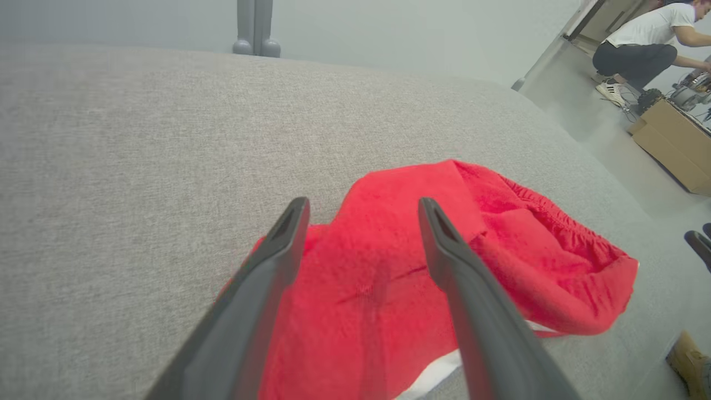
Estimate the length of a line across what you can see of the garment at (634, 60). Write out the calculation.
Physical span ≈ 37.1 cm
Opposite edges: (633, 86), (635, 45)
Span in pixels = √((635 - 633)² + (86 - 45)²) = 41 px
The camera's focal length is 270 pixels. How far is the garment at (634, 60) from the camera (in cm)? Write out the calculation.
Distance = focal length × physical span / span in pixels = 270 × 37.1 / 41 = 244.3 cm
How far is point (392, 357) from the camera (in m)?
0.139
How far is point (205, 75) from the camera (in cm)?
27.2
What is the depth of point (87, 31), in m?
0.461
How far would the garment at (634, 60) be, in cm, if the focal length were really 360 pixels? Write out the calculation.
Distance = focal length × physical span / span in pixels = 360 × 37.1 / 41 = 325.8 cm
